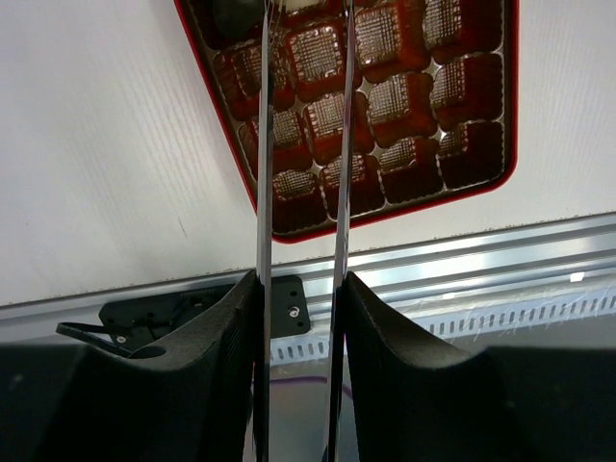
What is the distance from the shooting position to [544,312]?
407mm

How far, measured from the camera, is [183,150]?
29.6 cm

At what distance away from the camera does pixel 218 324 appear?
0.297ft

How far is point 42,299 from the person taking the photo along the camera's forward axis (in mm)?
363

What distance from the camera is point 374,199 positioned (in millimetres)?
275

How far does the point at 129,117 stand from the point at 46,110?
0.059 metres

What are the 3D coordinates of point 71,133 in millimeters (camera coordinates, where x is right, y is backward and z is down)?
(-180, -284, -76)

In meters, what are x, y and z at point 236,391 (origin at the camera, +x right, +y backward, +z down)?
(-0.016, -0.085, 0.036)

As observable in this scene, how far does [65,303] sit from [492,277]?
0.423 metres

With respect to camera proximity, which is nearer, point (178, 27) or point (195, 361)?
point (195, 361)

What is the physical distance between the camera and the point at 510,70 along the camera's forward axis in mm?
230

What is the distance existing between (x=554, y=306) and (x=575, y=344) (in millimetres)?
73

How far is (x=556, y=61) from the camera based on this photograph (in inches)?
10.92

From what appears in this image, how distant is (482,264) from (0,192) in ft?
1.418

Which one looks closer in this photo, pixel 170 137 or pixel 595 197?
pixel 170 137

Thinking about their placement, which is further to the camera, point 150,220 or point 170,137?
point 150,220

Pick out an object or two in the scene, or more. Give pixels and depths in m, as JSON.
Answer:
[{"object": "tray", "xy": [385, 215], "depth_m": 0.272}]

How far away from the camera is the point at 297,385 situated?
1.402ft
